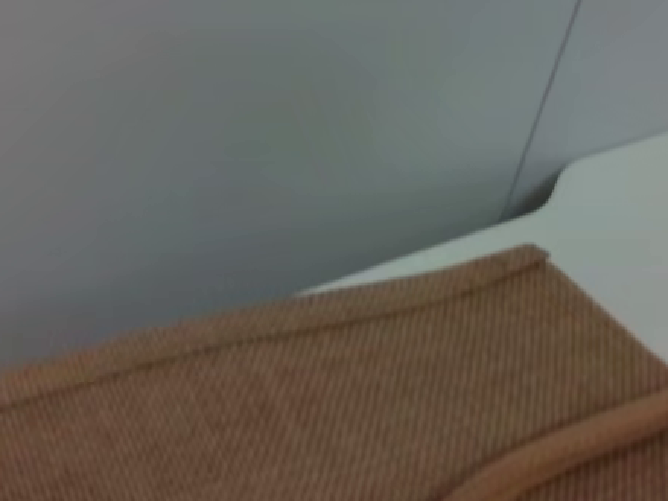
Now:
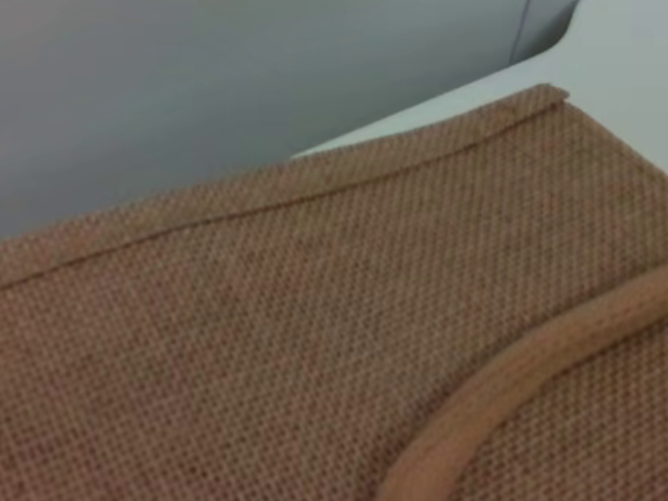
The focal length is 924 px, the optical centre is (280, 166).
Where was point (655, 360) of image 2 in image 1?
[609, 483]
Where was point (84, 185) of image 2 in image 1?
[141, 300]
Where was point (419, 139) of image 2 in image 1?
[424, 283]
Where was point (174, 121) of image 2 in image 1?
[220, 251]
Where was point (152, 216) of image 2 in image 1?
[207, 333]
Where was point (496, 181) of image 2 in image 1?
[487, 324]
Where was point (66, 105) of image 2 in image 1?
[138, 234]
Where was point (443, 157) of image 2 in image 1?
[444, 300]
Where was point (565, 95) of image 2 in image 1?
[546, 255]
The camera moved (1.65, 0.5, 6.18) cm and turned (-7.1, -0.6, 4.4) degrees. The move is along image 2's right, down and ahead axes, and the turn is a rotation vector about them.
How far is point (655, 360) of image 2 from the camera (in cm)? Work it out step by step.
Same point in image 1: (609, 483)
Lens distortion: small
Corrected for the turn = (609, 483) rotated by (7.1, 0.6, -4.4) degrees = (628, 335)
Disparity in x = 628 − 655 = -27 px
Pixels from centre = 628 − 280 = 348 px
Depth = (focal length × move right − pixels from centre × move ahead) ÷ disparity = (924 × 1.65 − 348 × 6.18) ÷ (-27) = (1524.6 − 2150.64) ÷ (-27) = -626.04 ÷ (-27) = 23.2 cm
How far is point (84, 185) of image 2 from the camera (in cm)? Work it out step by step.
Same point in image 1: (141, 300)
Lens distortion: small
Corrected for the turn = (141, 300) rotated by (7.1, 0.6, -4.4) degrees = (159, 194)
Disparity in x = 159 − 84 = 75 px
Pixels from centre = 159 − 280 = -121 px
Depth = (focal length × move right − pixels from centre × move ahead) ÷ disparity = (924 × 1.65 − (-121) × 6.18) ÷ 75 = (1524.6 − (-747.78)) ÷ 75 = 2272.38 ÷ 75 = 30.3 cm
